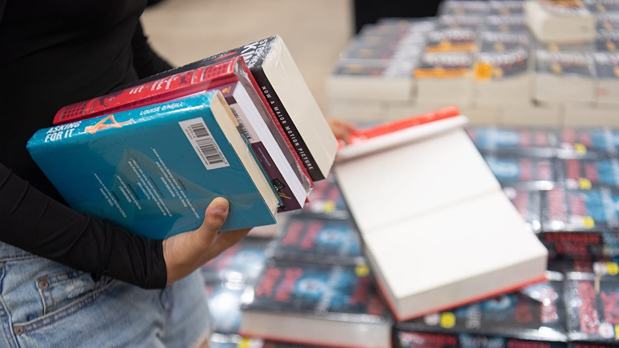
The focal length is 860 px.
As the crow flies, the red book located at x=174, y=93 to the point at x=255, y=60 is 0.073 metres.
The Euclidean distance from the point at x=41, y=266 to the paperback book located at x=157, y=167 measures 0.129 metres.
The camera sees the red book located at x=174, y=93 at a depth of 0.702 metres.
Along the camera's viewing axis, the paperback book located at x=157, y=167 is 0.725 metres out.
